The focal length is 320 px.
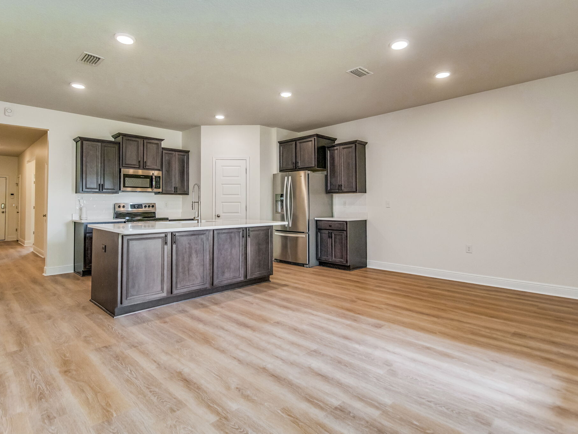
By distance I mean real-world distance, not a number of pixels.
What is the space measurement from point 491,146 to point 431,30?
220 centimetres

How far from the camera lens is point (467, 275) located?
4.60 metres

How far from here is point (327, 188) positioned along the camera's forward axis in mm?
6048

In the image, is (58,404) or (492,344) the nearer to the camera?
(58,404)

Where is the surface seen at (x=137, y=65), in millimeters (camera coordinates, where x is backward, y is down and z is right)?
(-3558, -1664, -1668)

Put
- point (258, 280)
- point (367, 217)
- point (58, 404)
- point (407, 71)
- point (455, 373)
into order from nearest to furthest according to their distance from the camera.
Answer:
point (58, 404) → point (455, 373) → point (407, 71) → point (258, 280) → point (367, 217)

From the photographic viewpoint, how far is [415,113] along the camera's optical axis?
16.7 feet

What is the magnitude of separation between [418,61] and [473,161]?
1.81 metres

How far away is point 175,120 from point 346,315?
4.62 m

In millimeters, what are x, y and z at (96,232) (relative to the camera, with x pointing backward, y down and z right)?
(-3597, 174, -2153)

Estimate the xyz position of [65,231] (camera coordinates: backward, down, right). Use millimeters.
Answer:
(-5310, 236, -3686)

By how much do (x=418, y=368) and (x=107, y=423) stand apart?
1.83 m

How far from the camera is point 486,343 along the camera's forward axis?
8.36 ft

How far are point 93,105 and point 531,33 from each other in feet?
18.2

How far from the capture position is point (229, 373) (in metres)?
2.08

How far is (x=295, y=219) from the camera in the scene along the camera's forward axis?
586 centimetres

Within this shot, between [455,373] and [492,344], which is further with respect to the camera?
[492,344]

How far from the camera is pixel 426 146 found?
4.99 m

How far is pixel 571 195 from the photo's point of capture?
382cm

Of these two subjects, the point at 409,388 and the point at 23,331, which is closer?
the point at 409,388

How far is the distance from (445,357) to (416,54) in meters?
2.84

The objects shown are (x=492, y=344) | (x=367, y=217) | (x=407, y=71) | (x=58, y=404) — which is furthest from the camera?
(x=367, y=217)

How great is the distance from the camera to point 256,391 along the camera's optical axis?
188 cm
